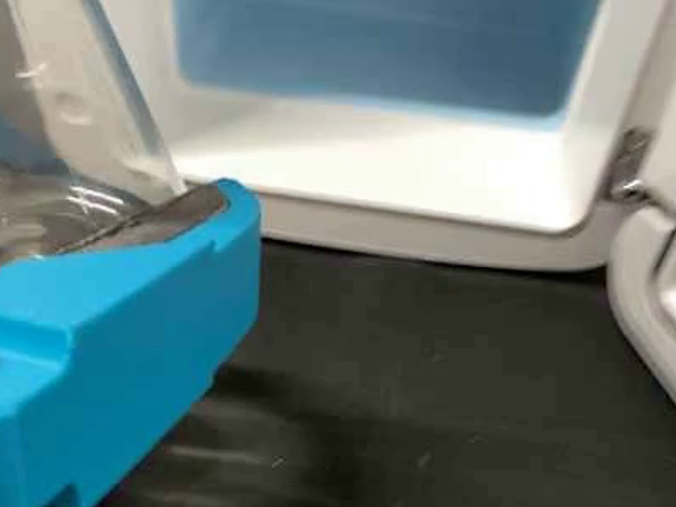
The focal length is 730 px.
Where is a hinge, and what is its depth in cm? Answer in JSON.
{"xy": [626, 186], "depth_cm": 28.9}
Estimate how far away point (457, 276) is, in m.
0.337
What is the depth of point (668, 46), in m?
0.264
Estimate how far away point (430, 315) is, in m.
0.318
